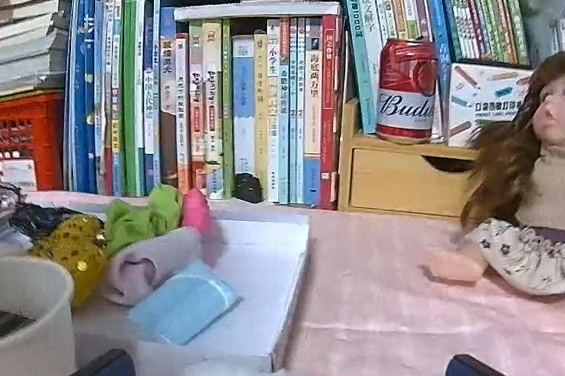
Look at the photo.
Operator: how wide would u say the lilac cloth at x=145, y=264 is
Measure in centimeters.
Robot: 3.1
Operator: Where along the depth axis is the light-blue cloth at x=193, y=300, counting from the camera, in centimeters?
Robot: 31.2
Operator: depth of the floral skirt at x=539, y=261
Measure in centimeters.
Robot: 37.4
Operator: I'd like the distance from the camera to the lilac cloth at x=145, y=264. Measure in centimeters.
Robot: 31.6
